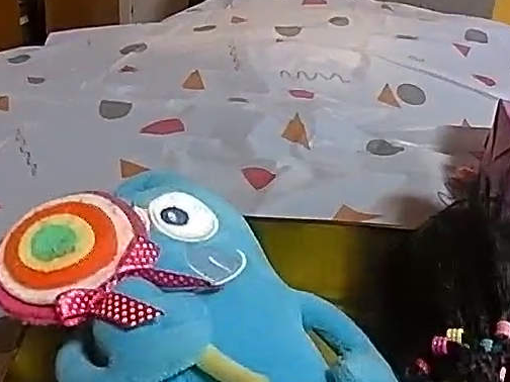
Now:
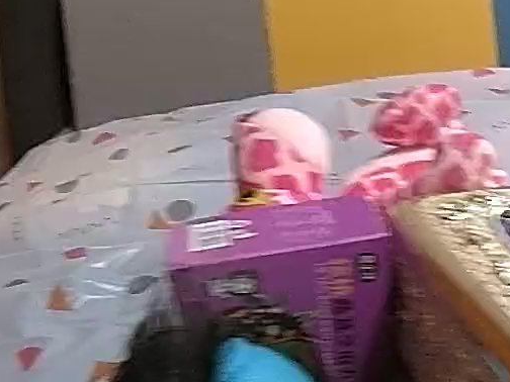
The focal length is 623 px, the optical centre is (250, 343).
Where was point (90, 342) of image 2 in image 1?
[331, 185]
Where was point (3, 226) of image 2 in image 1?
[217, 45]
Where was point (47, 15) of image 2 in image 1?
out of view
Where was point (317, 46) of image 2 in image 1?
out of view
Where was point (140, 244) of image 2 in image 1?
[375, 110]
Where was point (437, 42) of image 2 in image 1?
out of view
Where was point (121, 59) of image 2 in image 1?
out of view
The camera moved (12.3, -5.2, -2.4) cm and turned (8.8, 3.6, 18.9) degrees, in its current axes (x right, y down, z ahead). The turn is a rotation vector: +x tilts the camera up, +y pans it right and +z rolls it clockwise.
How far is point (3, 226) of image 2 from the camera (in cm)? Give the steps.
Same point in image 1: (217, 45)
Lens distortion: too large to triangulate
Estimated depth ≈ 67.0 cm
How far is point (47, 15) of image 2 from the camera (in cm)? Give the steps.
Same point in image 1: out of view, so can't triangulate
Estimated depth ≈ 104.8 cm
